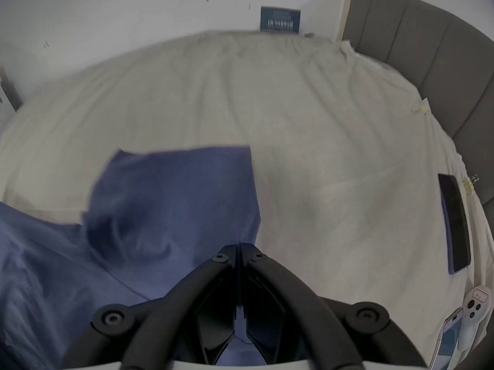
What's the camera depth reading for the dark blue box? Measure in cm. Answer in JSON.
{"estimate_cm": 58.7}
